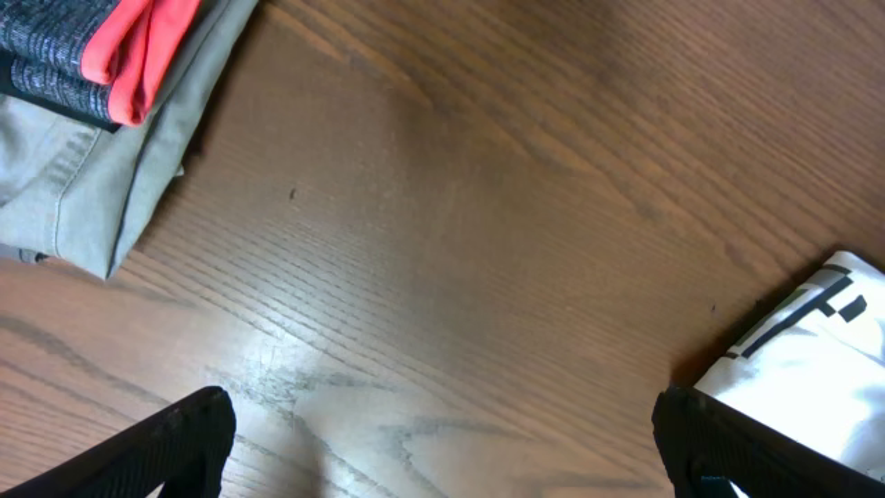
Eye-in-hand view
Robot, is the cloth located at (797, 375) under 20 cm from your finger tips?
no
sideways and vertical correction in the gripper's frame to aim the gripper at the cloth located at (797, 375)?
right 25.6 cm, then down 15.2 cm
